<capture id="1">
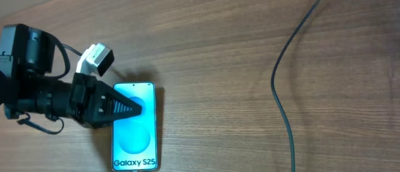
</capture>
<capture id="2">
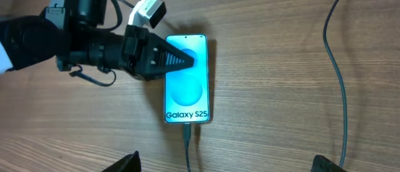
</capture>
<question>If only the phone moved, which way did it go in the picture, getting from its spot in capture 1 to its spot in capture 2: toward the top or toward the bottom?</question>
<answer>toward the top</answer>
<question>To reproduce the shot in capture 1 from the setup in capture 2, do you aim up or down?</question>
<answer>up</answer>
